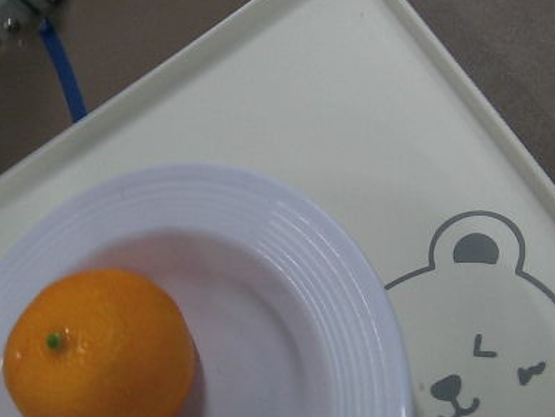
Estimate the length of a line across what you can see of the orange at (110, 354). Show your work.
Actual size ≈ 6.6 cm
Edges: (14, 403), (183, 318)
Size in the image = √((183 - 14)² + (403 - 318)²) = 189 px
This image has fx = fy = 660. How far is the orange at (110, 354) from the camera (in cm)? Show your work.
Distance = focal length × actual size / size in the image = 660 × 6.6 / 189 = 23.0 cm
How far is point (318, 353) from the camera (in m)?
0.223
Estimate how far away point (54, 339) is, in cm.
22.9
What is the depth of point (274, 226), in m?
0.242
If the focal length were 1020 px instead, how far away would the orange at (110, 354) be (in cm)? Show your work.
Distance = focal length × actual size / size in the image = 1020 × 6.6 / 189 = 35.6 cm
